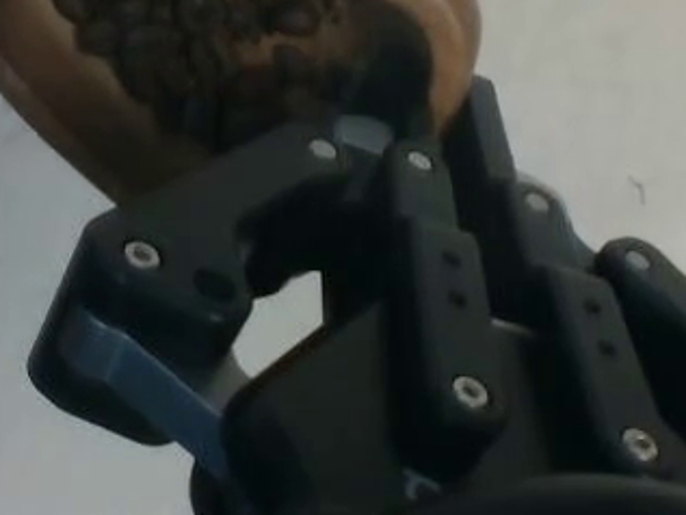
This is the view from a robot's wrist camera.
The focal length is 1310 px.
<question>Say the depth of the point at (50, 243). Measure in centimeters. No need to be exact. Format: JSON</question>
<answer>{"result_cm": 46}</answer>
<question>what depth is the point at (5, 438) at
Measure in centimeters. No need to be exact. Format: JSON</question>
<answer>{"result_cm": 52}</answer>
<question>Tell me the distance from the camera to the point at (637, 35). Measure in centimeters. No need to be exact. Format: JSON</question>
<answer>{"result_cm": 45}</answer>
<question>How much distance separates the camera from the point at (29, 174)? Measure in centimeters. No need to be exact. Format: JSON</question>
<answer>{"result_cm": 43}</answer>
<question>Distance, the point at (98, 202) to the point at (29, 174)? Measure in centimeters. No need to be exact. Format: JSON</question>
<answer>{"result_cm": 3}</answer>
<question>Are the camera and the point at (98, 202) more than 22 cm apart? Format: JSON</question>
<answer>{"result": true}</answer>
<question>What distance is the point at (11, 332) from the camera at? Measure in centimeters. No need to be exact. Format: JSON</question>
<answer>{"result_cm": 48}</answer>
